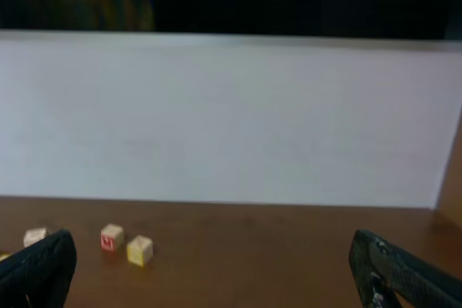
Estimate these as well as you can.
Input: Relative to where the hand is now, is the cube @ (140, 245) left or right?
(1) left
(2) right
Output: 1
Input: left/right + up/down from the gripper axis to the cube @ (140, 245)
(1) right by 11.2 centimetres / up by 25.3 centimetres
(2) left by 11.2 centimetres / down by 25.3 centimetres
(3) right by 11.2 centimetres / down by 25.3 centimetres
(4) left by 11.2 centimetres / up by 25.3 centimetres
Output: 2
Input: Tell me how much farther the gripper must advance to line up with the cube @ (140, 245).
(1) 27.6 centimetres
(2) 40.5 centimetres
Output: 1
